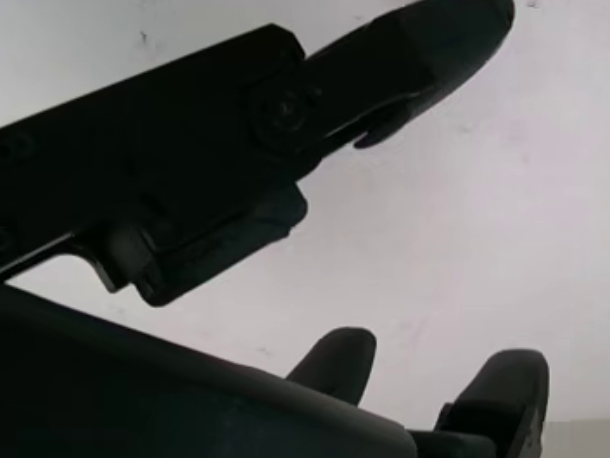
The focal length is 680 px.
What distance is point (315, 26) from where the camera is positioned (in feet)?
0.962

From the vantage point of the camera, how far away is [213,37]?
0.292 metres

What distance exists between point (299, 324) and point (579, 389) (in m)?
0.343

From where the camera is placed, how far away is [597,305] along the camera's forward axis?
524mm

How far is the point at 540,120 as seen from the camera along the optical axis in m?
0.354

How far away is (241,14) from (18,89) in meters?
0.101

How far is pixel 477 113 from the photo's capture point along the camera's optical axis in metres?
0.343

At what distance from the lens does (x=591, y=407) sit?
69.9cm

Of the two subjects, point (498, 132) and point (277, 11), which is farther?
point (498, 132)

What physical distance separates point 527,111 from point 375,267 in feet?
0.479

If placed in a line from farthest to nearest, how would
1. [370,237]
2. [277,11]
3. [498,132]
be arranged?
[370,237]
[498,132]
[277,11]

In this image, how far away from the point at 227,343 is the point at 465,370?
0.719ft

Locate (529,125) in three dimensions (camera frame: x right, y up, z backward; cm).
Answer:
(12.0, 5.5, -35.5)

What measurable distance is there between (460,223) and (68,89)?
234 millimetres

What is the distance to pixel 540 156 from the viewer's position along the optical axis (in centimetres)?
37.5

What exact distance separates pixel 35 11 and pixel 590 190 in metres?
0.315

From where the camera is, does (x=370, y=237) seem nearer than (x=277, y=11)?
No

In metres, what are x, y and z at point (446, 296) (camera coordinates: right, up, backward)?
(0.102, -0.049, -0.482)

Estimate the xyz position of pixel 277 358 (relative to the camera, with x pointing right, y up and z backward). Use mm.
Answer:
(-20, -100, -522)

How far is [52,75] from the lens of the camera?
11.75 inches

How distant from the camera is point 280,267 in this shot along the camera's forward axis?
429mm

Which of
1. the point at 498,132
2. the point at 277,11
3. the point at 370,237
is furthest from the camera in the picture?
the point at 370,237
